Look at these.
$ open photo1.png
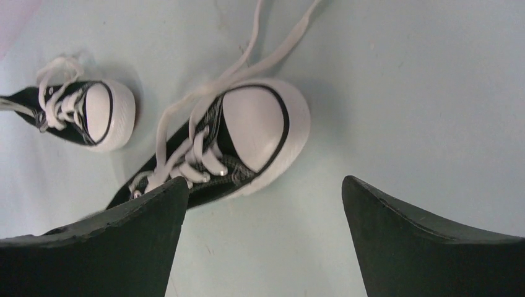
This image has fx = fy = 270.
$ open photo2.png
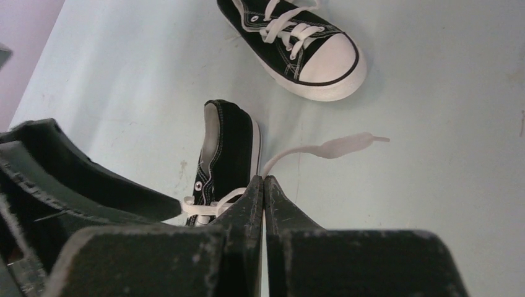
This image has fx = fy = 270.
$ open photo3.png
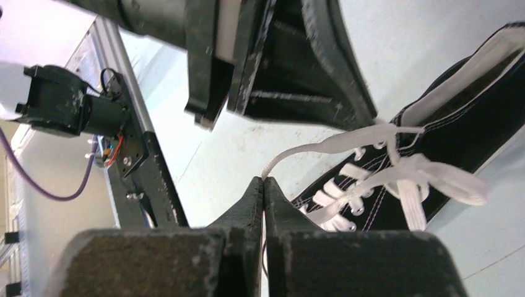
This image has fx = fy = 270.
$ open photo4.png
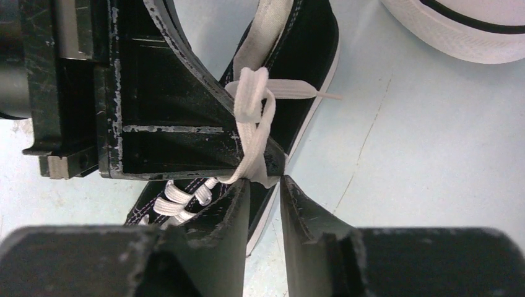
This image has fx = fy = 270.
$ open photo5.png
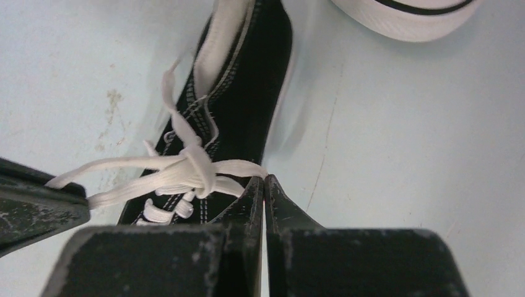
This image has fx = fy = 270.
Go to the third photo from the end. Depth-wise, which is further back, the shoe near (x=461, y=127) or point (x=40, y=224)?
Point (x=40, y=224).
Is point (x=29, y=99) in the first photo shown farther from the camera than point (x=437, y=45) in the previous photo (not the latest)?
Yes.
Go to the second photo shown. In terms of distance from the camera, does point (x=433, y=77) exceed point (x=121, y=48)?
No.
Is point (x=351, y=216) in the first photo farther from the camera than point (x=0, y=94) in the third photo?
No.
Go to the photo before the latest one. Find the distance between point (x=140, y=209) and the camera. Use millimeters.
185 mm.
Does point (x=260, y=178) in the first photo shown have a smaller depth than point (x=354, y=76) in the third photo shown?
No.
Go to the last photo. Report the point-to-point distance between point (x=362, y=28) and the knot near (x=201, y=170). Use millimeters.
156 mm.
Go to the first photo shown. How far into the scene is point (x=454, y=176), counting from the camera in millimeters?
172 mm.
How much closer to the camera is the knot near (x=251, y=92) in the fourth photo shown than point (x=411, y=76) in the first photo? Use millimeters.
72 mm.
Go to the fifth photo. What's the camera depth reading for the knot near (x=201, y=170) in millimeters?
132 mm.
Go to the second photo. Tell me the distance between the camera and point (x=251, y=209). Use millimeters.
95 mm.
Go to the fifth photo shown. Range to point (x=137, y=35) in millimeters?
197 mm.
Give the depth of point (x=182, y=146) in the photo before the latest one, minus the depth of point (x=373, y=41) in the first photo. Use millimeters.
-68 mm.
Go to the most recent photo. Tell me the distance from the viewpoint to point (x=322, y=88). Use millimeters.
199 mm.
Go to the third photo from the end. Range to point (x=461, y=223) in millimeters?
197 mm.
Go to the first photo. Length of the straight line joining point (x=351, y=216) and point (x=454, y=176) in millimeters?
91 mm.
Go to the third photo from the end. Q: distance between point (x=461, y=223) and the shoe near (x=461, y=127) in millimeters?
77 mm.
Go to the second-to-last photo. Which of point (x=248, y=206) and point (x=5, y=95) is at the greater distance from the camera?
Point (x=248, y=206).
